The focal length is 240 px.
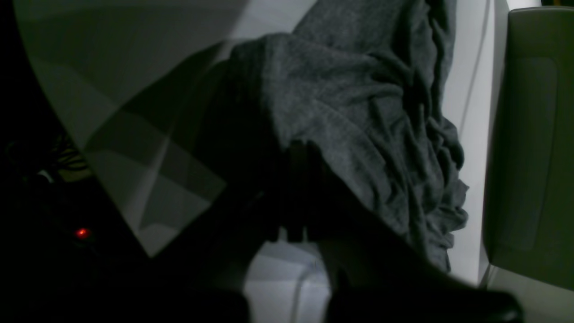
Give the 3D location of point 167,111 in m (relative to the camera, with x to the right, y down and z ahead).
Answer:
(-0.066, -0.028, 0.129)

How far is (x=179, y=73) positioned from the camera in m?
0.130

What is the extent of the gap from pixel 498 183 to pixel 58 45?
2.896ft

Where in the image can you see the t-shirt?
(349, 112)

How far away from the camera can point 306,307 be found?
8.86 inches

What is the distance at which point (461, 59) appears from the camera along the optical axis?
0.383 meters

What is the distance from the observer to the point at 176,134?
13.4 centimetres

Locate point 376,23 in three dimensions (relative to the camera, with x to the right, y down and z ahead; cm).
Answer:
(7.4, -12.4, 21.5)

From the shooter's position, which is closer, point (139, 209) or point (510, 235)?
point (139, 209)

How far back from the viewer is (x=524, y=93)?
0.557m

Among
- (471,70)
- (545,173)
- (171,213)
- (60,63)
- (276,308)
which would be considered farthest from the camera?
(545,173)

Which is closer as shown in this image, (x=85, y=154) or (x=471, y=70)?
(x=85, y=154)

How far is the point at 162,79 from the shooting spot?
12.6 centimetres

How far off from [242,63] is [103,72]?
68 mm

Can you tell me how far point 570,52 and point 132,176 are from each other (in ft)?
2.531

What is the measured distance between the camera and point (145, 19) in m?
0.117

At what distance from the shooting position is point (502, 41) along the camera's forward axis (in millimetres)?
517

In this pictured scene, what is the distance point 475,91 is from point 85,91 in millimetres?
562

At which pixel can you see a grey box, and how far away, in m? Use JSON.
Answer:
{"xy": [529, 157], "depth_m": 0.594}
